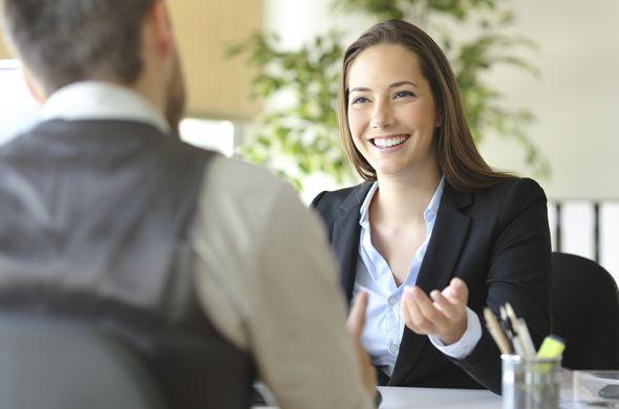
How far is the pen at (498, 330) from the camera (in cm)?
157.0
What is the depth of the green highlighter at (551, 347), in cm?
155.6
